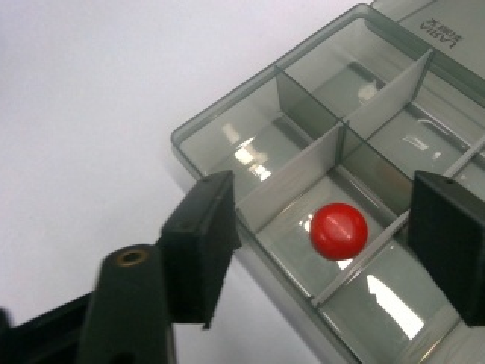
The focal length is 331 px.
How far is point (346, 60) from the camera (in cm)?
21.5
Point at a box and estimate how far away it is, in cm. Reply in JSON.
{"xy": [274, 72], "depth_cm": 16.8}
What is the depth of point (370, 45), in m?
0.22
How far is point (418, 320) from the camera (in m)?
0.15
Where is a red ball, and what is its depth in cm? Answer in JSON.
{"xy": [338, 231], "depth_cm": 16.0}
